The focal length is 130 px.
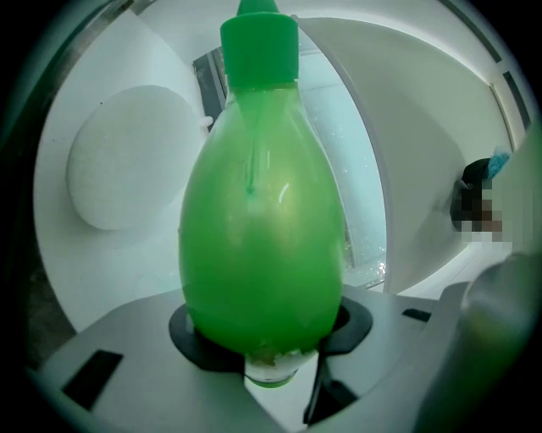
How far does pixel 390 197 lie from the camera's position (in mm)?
193

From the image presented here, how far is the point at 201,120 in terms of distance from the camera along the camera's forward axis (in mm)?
201
